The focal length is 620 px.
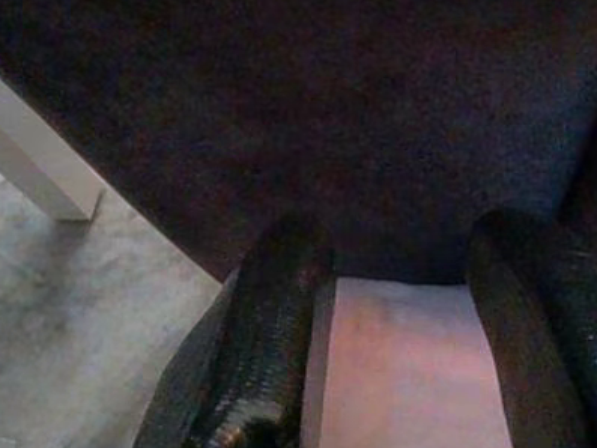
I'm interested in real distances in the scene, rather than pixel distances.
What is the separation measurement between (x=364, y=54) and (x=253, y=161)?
79 millimetres

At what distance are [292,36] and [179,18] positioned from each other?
3.3 cm

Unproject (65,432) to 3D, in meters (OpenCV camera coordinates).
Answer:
(-0.216, 0.194, 0.606)

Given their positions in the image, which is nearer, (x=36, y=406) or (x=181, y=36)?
(x=181, y=36)

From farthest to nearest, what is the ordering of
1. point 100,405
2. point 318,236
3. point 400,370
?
point 100,405, point 400,370, point 318,236

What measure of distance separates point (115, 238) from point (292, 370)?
0.673 m

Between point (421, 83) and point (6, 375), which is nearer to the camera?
point (421, 83)

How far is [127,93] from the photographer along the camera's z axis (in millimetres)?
216

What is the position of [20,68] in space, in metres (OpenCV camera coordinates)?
(-0.093, -0.052, 0.213)

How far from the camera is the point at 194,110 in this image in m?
0.219

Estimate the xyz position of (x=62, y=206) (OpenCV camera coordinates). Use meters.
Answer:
(-0.255, -0.020, 0.697)

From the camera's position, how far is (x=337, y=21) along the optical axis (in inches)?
6.57

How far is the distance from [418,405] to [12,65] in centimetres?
18.9

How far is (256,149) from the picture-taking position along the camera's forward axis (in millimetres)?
235

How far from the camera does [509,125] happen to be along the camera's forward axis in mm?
202

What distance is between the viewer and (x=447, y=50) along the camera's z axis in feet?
0.556

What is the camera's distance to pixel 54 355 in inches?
25.56

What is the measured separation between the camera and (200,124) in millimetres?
226

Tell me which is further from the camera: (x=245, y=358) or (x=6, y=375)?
(x=6, y=375)

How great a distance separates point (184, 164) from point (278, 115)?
0.185 feet

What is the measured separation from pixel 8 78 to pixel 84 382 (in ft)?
1.528

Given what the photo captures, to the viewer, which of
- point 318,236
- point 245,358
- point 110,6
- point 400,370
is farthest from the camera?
point 400,370

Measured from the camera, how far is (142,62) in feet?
0.655
